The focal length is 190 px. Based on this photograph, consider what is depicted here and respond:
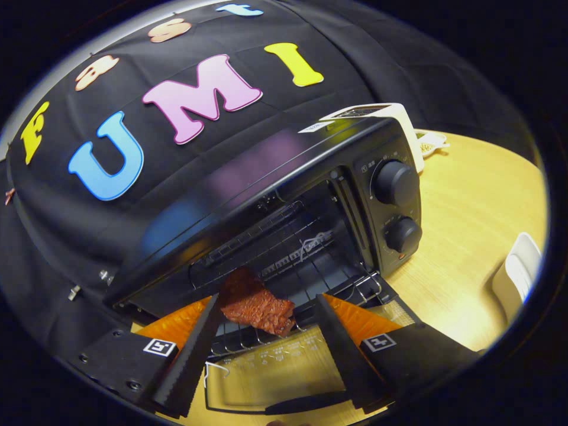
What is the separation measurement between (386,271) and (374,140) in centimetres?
15.5

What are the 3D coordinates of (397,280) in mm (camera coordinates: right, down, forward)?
(144, 92, 197)

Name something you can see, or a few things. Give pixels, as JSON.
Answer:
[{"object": "toaster oven", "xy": [294, 195]}, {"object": "glass door", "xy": [288, 367]}]

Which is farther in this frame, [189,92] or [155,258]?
[189,92]

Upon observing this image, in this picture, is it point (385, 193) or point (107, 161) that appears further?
point (107, 161)

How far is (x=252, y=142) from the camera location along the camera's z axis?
627 mm

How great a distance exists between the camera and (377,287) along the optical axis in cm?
16.3

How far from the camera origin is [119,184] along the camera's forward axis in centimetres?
50.8

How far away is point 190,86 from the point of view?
0.471 m

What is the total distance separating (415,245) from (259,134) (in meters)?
0.620

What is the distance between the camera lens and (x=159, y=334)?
6.9cm

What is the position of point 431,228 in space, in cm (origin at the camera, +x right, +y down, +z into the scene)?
(21.6, 2.2, 22.2)

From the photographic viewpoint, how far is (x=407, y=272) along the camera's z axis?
0.197 metres

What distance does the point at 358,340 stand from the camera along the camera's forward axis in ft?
0.241

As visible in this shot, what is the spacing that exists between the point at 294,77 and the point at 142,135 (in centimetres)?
61.0

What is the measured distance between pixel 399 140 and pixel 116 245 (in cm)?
90.2

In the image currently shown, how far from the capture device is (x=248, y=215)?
11.0 centimetres

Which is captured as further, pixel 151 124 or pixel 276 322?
pixel 151 124
